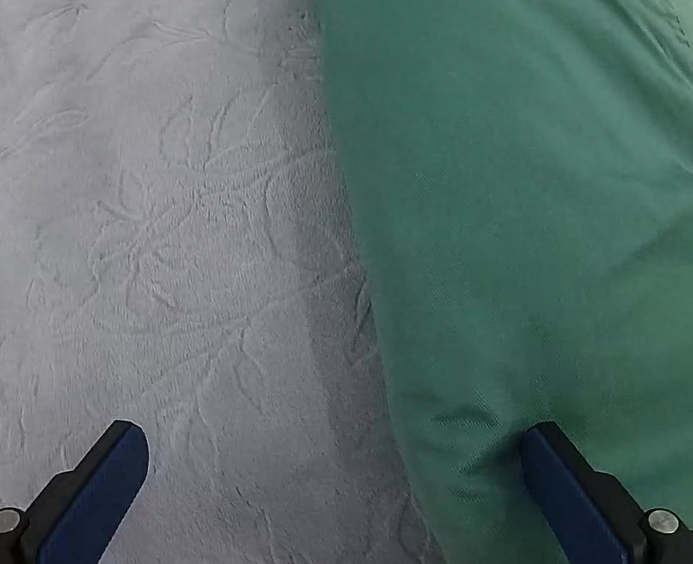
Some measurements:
depth from camera for pixel (587, 32)
Maybe 138 millimetres.
What's the camera's distance to pixel (325, 548)?
About 144 millimetres from the camera.
How far back from the lens is pixel (115, 353)?
Around 160 millimetres.
If you measured straight from pixel (587, 32) to pixel (2, 242) with a ruler, what would you get?
Estimated: 272 millimetres.
Camera distance of pixel (2, 242)?
Its depth is about 171 millimetres.
What's the depth of pixel (42, 258) in this frame?
I'd say 169 millimetres.
